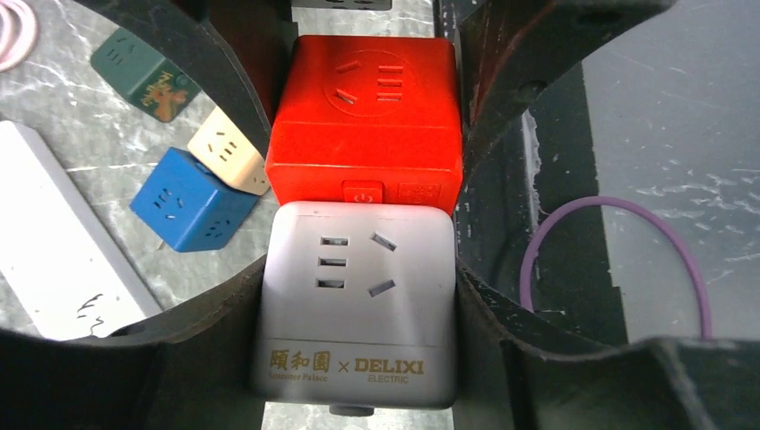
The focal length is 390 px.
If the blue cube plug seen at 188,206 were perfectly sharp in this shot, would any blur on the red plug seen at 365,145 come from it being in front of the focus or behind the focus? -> In front of the focus.
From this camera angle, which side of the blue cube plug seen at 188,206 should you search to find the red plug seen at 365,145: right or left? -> Right.
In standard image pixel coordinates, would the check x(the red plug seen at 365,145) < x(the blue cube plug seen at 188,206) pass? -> No.
